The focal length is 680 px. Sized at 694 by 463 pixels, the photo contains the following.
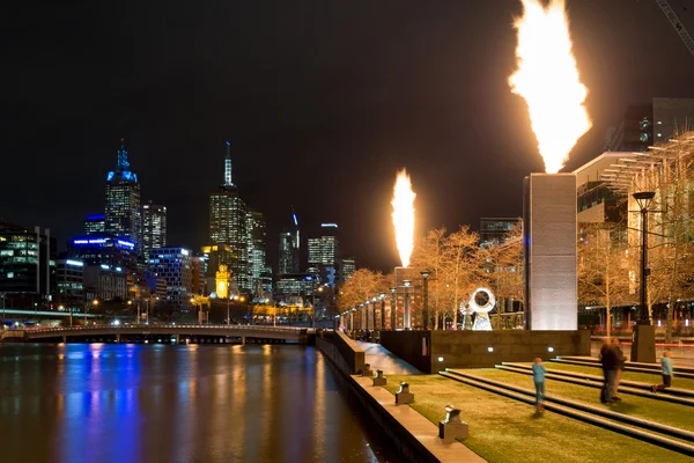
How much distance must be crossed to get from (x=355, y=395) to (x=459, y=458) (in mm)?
20762

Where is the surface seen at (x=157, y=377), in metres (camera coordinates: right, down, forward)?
(-14.58, 11.28, 52.16)

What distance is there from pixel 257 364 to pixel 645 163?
4576cm

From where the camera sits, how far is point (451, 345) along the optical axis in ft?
117

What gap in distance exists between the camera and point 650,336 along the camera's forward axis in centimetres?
2745

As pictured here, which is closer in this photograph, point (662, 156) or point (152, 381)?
point (152, 381)

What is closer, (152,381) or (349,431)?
(349,431)

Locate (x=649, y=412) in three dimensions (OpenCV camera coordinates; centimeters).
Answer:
(816, 488, 1825)

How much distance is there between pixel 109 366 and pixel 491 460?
59637 millimetres

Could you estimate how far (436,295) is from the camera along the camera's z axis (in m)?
76.9

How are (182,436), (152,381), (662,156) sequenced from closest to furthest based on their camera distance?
(182,436) → (152,381) → (662,156)

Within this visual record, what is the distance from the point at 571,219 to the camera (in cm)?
3666

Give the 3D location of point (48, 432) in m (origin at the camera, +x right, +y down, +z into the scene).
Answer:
(-11.67, 7.83, 26.41)

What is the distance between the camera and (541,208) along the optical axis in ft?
120

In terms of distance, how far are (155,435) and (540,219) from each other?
22614 millimetres

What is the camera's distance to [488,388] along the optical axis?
27203mm

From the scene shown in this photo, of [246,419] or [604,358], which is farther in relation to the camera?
[246,419]

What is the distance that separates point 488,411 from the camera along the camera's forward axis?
2148 centimetres

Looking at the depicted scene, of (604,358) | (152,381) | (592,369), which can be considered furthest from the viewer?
(152,381)

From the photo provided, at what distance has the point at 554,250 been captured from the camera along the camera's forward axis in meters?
36.4

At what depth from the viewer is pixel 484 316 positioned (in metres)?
40.6

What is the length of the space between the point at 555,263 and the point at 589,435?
67.1ft

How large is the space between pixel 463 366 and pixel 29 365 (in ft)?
175
